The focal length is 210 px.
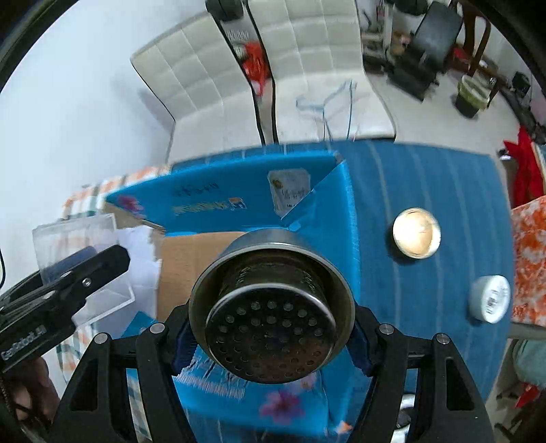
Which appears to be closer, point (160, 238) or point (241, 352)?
point (241, 352)

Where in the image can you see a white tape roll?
[491, 298]

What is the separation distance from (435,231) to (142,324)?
47.8 centimetres

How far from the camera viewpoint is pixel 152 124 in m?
0.819

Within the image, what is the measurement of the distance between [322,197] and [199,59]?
69.3 cm

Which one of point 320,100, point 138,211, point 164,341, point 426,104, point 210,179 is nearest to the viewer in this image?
point 164,341

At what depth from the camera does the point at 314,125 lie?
23.99 inches

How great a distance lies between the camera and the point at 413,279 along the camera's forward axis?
0.772 ft

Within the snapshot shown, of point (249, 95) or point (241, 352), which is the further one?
point (249, 95)

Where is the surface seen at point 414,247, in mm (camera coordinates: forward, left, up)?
(233, -186, -20)

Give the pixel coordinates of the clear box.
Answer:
(82, 259)

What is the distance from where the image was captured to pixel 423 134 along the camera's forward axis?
2.988 ft

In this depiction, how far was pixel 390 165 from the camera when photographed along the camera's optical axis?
0.270 metres

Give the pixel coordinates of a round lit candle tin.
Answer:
(416, 237)

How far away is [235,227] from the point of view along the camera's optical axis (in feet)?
1.046

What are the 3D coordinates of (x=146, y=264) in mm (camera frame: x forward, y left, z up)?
(314, 219, -56)

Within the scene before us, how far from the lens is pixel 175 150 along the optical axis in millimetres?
701

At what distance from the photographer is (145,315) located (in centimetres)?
29.5

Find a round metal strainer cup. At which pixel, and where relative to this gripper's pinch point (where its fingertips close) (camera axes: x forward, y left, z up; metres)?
[271,317], offset (-0.058, 0.002, 0.006)

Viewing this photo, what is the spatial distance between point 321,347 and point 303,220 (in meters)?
0.190

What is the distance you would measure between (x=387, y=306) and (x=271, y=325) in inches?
9.19

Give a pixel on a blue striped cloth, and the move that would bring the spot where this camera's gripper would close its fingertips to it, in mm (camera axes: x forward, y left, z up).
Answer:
(427,177), offset (122, -234, 119)
